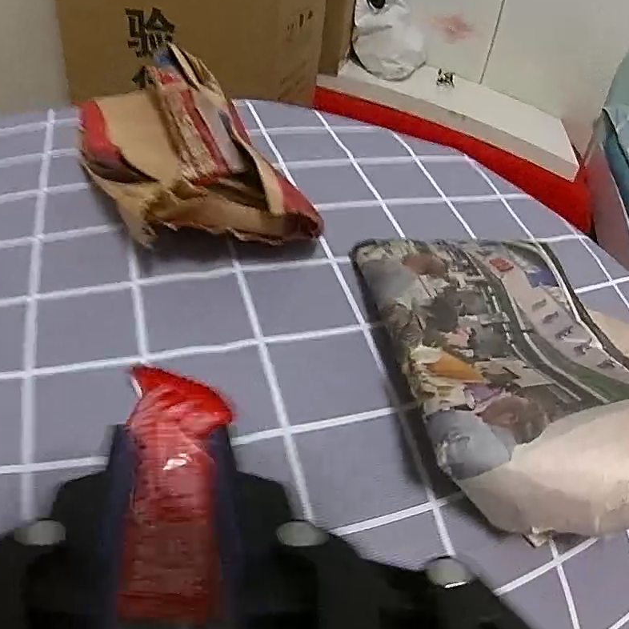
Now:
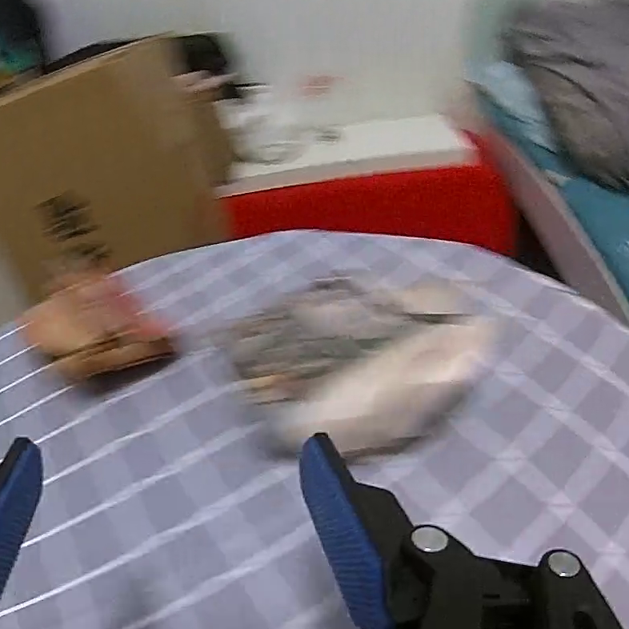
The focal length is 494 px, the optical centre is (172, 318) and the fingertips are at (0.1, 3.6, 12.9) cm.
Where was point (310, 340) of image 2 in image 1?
[500, 319]
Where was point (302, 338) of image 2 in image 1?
[492, 312]
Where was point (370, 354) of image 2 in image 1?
[601, 402]
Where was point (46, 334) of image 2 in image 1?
[114, 139]
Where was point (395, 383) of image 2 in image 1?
out of view
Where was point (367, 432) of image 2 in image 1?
[561, 517]
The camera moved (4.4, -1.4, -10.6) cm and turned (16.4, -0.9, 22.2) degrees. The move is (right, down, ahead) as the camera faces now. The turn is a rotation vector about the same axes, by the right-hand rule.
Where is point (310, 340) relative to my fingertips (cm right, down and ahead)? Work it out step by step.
Match in image 1: (500, 319)
Lens distortion: too large to triangulate
Depth: about 24.7 cm
Right of the camera: about 7.1 cm
Down from the camera: about 1.1 cm
From the fingertips = (right, down, depth) - fingertips = (7.1, 1.1, 24.7) - (0.1, 3.6, 12.9) = (7.0, -2.5, 11.8) cm
Between the fingers? no
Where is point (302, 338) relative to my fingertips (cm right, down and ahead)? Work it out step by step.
Match in image 1: (492, 312)
Lens distortion: too large to triangulate
Depth: about 25.0 cm
Right of the camera: about 6.8 cm
Down from the camera: about 1.0 cm
From the fingertips = (right, down, depth) - fingertips = (6.8, 1.0, 25.0) - (0.1, 3.6, 12.9) = (6.7, -2.6, 12.1) cm
Between the fingers? no
